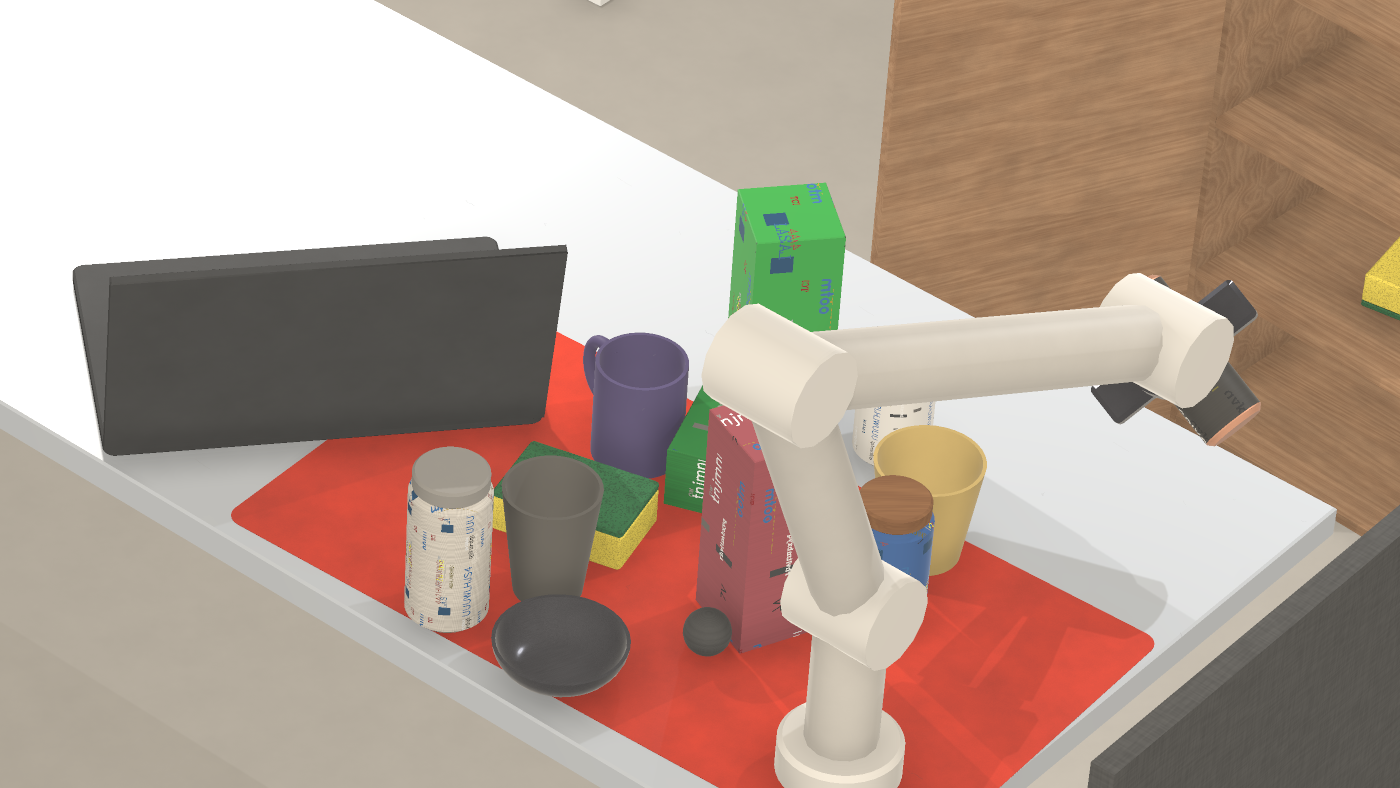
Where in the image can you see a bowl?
(560, 644)

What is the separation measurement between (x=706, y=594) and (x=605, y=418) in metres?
0.191

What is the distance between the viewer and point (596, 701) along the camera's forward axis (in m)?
4.414

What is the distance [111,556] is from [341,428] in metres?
0.913

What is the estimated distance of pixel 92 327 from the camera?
4719 millimetres

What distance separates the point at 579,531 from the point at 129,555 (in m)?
1.147

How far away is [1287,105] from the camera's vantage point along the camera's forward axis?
5539mm

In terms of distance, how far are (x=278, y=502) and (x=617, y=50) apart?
169.4cm

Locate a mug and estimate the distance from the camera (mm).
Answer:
(635, 399), 4575 mm

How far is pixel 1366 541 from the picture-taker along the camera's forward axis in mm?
4193

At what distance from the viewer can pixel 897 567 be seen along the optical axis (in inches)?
175.14

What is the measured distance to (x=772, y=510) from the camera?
4.389 m

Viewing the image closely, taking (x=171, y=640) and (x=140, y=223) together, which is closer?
(x=140, y=223)

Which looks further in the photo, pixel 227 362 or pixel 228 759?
pixel 228 759

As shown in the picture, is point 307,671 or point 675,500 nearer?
point 675,500

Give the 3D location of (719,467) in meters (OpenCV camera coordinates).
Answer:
(0.015, 0.055, 4.407)

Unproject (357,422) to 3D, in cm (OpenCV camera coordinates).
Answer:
(-27.1, 2.3, 462.9)

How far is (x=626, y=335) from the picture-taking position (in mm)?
4623

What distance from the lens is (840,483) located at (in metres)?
4.103
